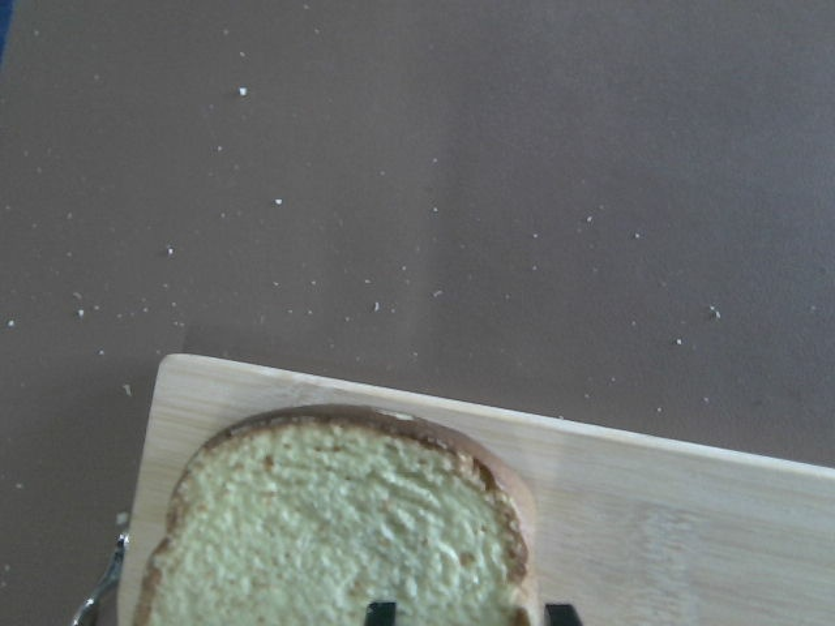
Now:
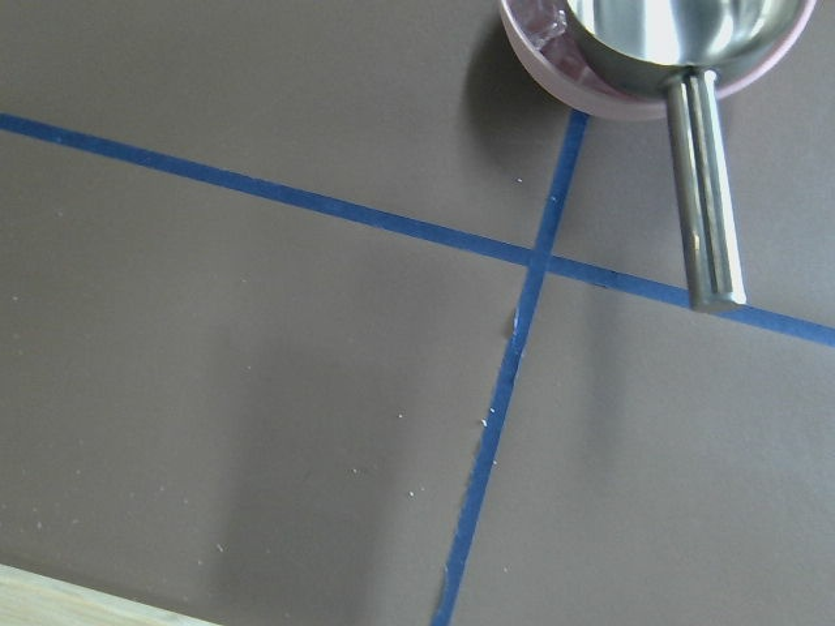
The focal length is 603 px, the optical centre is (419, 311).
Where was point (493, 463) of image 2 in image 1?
out of view
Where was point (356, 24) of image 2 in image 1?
out of view
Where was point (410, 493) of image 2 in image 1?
out of view
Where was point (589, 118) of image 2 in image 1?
out of view
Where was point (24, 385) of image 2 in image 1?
[329, 81]
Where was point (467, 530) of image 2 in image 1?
out of view
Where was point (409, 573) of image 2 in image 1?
out of view
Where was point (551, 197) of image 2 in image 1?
out of view
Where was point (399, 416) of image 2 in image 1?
out of view
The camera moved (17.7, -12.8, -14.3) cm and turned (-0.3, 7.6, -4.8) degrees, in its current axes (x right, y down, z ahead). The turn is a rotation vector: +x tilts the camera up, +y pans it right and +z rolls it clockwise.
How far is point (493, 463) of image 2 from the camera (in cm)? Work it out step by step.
Match in image 1: out of view, so can't triangulate
Depth ≈ 33.5 cm
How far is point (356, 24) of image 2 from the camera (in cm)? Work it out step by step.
Match in image 1: out of view, so can't triangulate
Depth ≈ 35.1 cm
